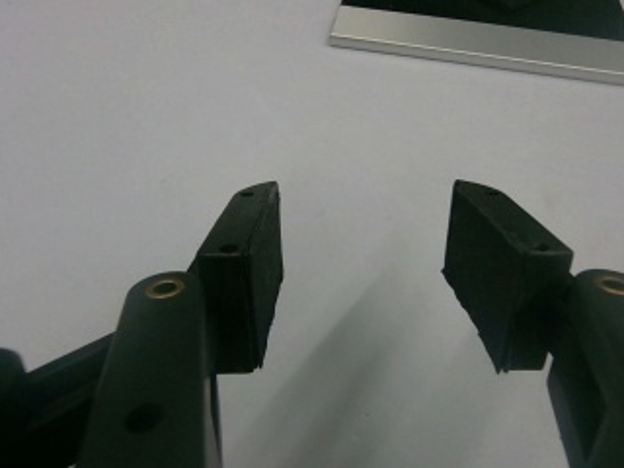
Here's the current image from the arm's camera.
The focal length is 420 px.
Can you tell if the plate seen at (x=492, y=45) is closer to the camera than the point at (x=377, y=131)?
(a) Yes
(b) No
Answer: (b) No
What's the distance from my viewpoint to the point at (x=229, y=250)?
(a) 3.2 inches
(b) 5.7 inches
(c) 1.8 inches
(d) 10.2 inches
Answer: (a) 3.2 inches
What's the depth of the point at (x=2, y=229) in this frame?
(a) 2.7 inches
(b) 6.2 inches
(c) 1.8 inches
(d) 4.1 inches
Answer: (b) 6.2 inches
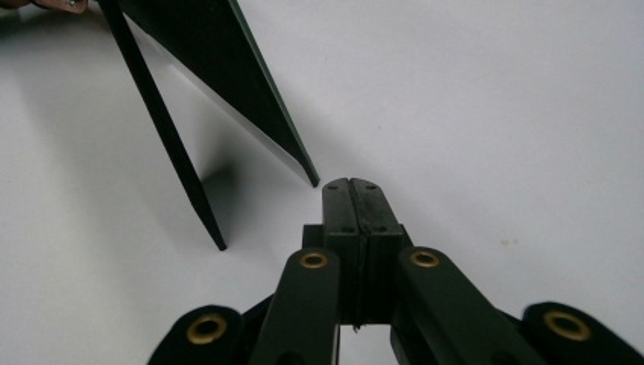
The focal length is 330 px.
Can you tell if the point at (x=328, y=35) is closer to the camera than the point at (x=108, y=201)?
(a) No
(b) Yes
Answer: (a) No
What's the distance from my viewpoint to the point at (x=413, y=312)?
(a) 2.5 inches
(b) 4.3 inches
Answer: (a) 2.5 inches
What's the depth of the point at (x=403, y=307) in this frame?
(a) 2.9 inches
(b) 1.3 inches
(c) 6.3 inches
(d) 13.5 inches
Answer: (a) 2.9 inches
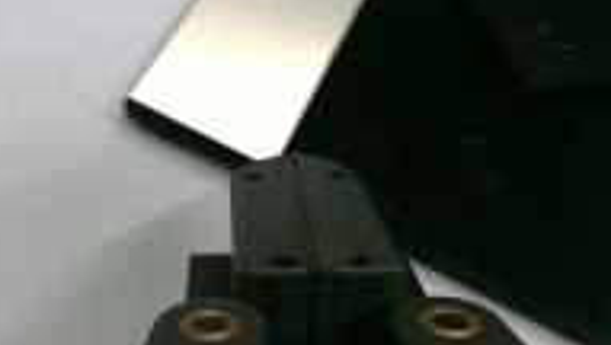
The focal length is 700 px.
Can you tell if the plate seen at (x=590, y=164) is closer to the camera than the point at (x=129, y=167)?
(a) Yes
(b) No
Answer: (b) No
What's the distance from my viewpoint to the point at (x=23, y=308)?
(a) 4.1 inches
(b) 8.3 inches
(c) 2.0 inches
Answer: (a) 4.1 inches
What's the depth of the point at (x=606, y=228) in this frame?
(a) 5.7 inches
(b) 8.3 inches
Answer: (a) 5.7 inches
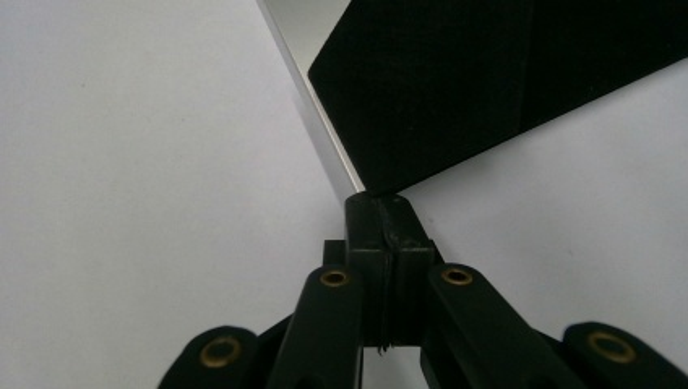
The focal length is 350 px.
Can you tell if the plate seen at (x=453, y=89) is closer to the camera than the point at (x=430, y=258)?
(a) No
(b) Yes
Answer: (a) No
What's the distance from my viewpoint to the point at (x=289, y=161)?
(a) 9.9 inches
(b) 4.8 inches
Answer: (b) 4.8 inches
What's the depth of the point at (x=370, y=365) in this frame?
(a) 7.0 inches
(b) 3.9 inches
Answer: (b) 3.9 inches
